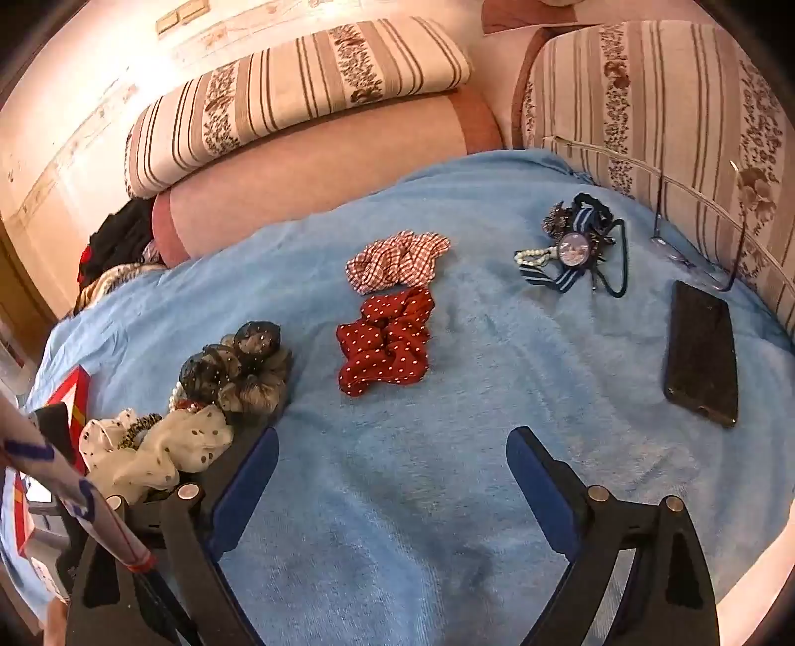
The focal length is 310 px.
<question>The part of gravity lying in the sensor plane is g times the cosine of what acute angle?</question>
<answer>43 degrees</answer>
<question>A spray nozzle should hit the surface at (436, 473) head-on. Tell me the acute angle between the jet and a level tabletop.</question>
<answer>90 degrees</answer>
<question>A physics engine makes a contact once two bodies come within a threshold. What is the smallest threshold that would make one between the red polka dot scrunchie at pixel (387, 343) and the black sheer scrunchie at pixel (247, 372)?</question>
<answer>4.6cm</answer>
